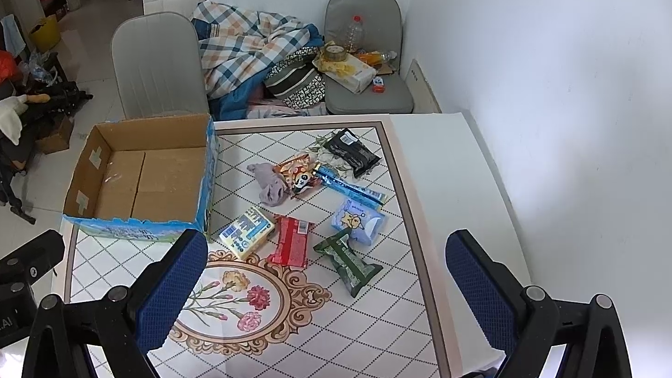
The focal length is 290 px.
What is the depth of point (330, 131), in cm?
69.6
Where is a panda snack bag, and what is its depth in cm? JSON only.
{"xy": [300, 180], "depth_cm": 55.4}
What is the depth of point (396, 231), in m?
0.553
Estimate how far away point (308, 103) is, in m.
1.204
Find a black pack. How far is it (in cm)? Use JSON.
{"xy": [352, 151], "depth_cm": 64.4}
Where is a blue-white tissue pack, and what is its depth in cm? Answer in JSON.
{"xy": [360, 221], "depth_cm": 53.9}
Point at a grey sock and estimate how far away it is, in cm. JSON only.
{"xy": [270, 184], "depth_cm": 54.7}
